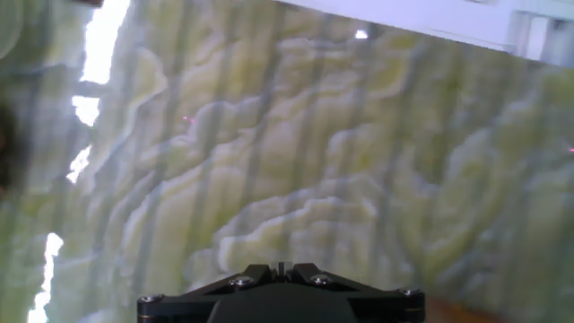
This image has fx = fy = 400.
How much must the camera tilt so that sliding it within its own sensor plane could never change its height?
3°
